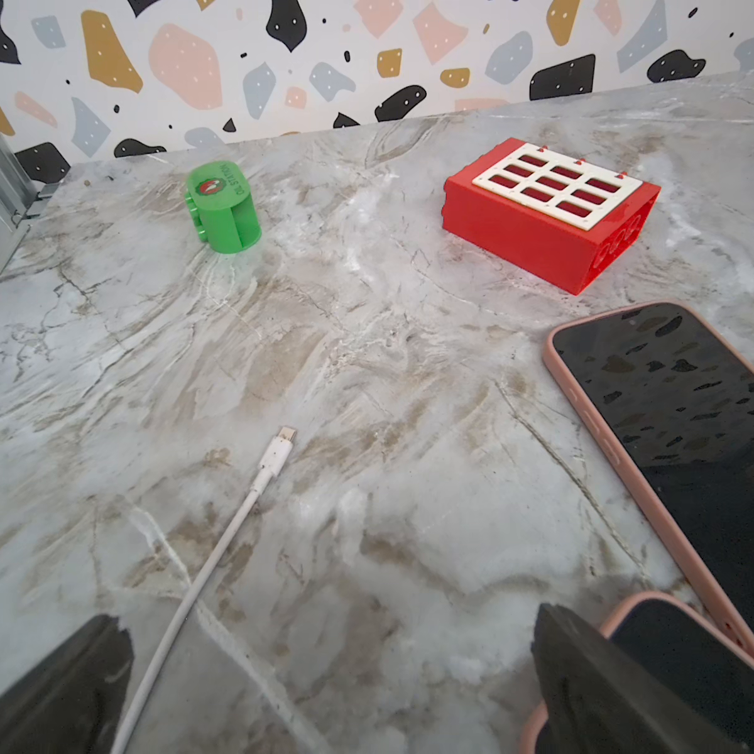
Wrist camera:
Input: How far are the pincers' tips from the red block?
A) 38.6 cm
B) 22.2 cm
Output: B)
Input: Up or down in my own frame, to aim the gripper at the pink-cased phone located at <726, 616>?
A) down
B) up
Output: A)
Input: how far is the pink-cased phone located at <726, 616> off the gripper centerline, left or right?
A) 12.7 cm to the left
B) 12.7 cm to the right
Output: B)
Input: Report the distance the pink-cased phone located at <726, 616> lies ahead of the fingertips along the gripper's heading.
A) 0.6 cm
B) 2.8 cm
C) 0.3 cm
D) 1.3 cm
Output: B)
